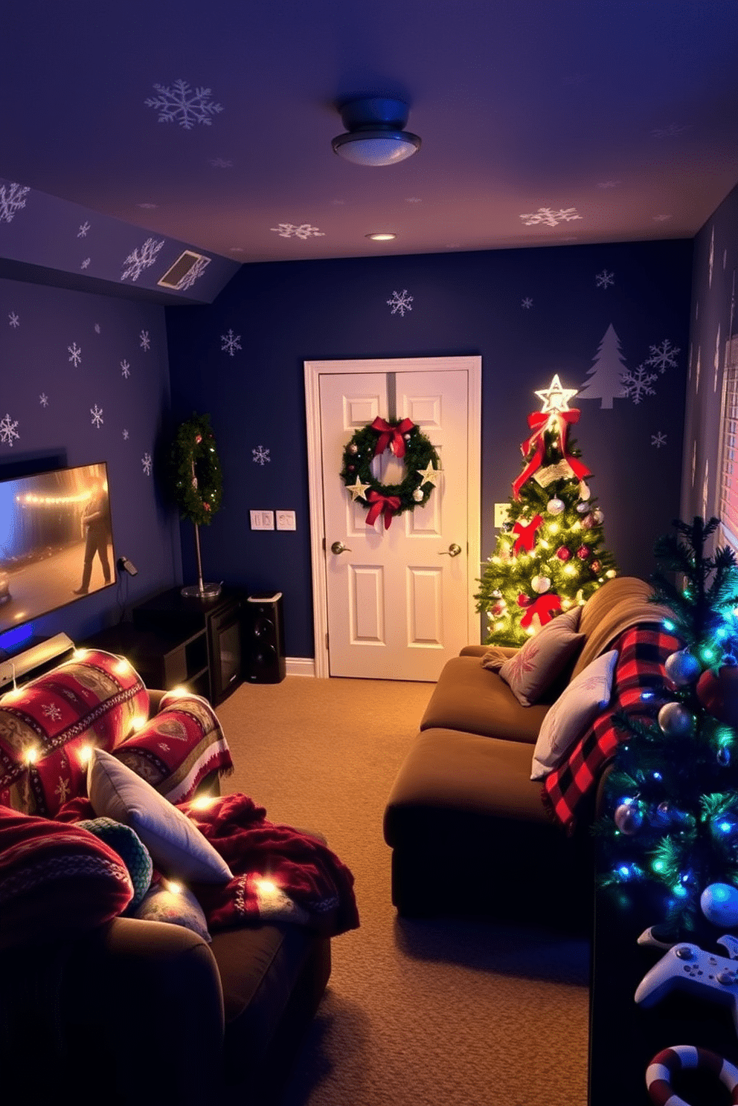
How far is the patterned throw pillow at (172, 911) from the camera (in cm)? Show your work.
Endpoints: (133, 913), (211, 938)
Actual size ≈ 20.0 cm
Size in pixels = √((211 - 133)² + (938 - 913)²) = 82 px
Focal length ≈ 860 px
Distance from the camera = focal length × actual size / size in pixels = 860 × 20.0 / 82 = 209.8 cm
